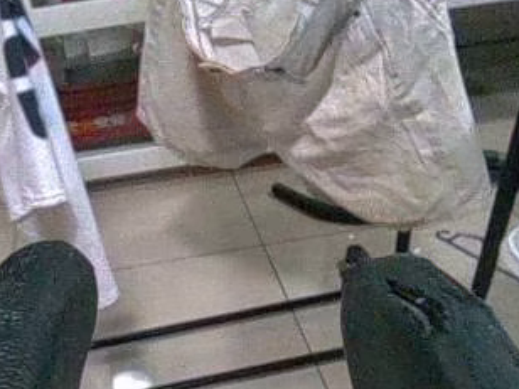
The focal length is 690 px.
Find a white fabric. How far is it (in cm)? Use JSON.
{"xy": [299, 44], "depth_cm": 81.7}
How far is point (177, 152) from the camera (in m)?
1.078
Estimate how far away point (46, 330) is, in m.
0.074
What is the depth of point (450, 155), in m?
0.862
